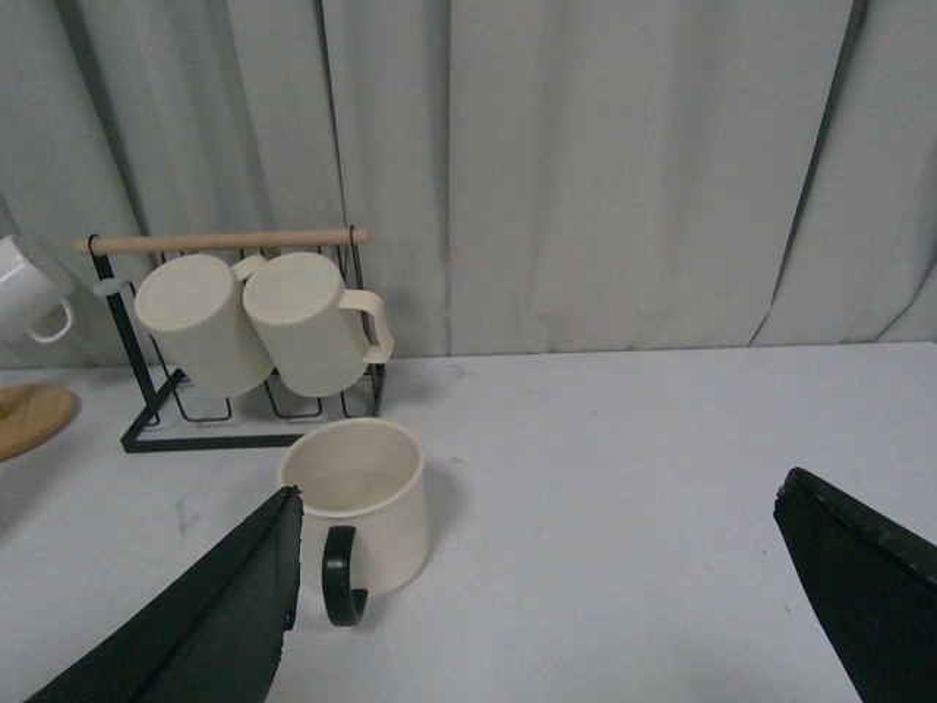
How much approach distance remains between the fingertips and the cup at (356, 469)?
A. 53.1 cm B. 37.1 cm C. 18.1 cm D. 25.9 cm

D. 25.9 cm

Compute the distance along the gripper's forward axis from the finger tips to the small white mug at (303, 314).
A. 54.7 cm B. 17.3 cm C. 30.8 cm D. 97.4 cm

C. 30.8 cm

The cup at (356, 469) is to the right of the end effector, true?
A. Yes B. No

B. No

